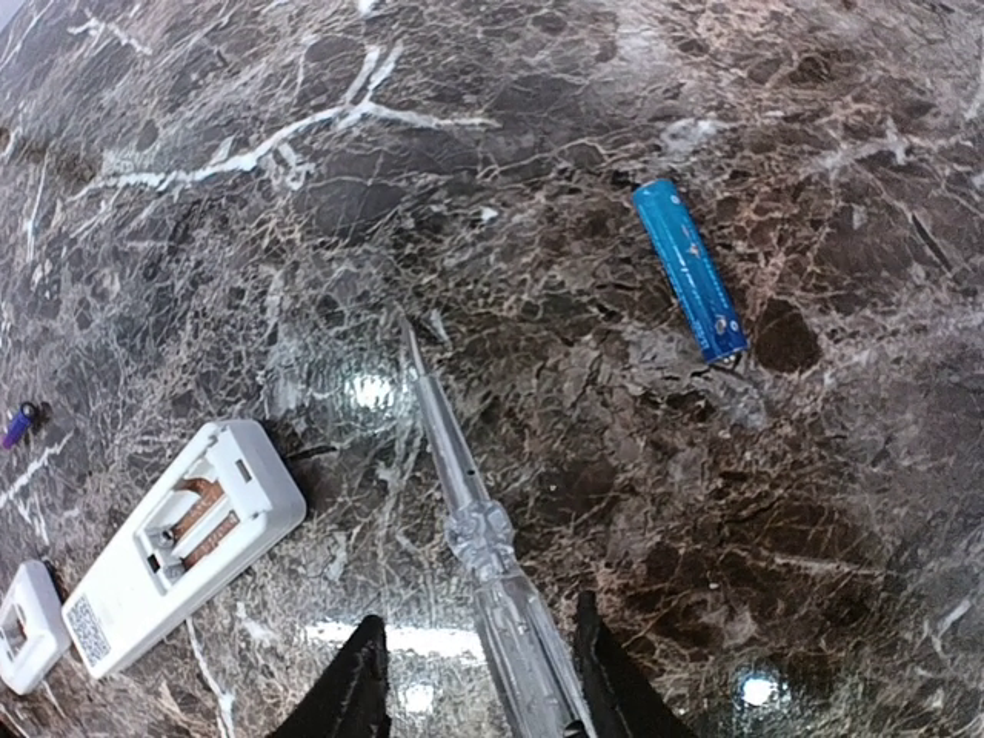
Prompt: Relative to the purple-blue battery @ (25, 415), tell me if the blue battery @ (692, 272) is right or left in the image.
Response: Right.

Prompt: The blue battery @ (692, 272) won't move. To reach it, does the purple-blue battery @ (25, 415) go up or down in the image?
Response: Up.

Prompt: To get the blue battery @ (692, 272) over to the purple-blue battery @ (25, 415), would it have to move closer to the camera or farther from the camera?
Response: Farther.

